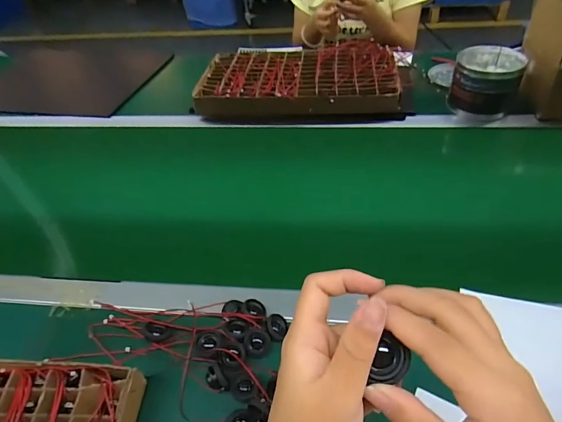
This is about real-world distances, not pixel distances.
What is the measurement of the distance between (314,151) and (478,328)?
41.80 inches

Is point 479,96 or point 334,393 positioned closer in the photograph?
point 334,393

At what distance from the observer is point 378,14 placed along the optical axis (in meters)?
0.92

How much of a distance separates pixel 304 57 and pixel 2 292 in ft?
2.51

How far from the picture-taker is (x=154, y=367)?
44.3cm

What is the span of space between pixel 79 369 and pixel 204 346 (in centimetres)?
13.5

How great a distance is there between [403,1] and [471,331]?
3.707ft

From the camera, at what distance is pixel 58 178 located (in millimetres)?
1254

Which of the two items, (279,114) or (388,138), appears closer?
(279,114)

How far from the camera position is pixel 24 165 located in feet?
3.80

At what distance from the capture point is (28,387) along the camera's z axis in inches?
15.97

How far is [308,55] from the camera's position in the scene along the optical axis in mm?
918

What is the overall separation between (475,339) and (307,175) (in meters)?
1.08

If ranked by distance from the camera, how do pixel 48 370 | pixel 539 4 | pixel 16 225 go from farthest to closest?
pixel 16 225, pixel 539 4, pixel 48 370

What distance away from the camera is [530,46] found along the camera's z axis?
2.407ft

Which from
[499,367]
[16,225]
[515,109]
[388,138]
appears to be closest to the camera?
[499,367]

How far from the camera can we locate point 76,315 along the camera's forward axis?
0.52m

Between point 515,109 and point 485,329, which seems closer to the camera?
point 485,329

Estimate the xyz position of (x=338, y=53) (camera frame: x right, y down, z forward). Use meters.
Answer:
(0.142, -0.387, 0.909)

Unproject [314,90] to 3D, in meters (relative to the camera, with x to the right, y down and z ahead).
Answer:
(0.072, -0.257, 0.790)

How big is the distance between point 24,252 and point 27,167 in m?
0.31

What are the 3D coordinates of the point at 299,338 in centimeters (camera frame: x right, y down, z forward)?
(1.0, 6.9, 20.1)

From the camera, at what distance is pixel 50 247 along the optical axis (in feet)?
4.31
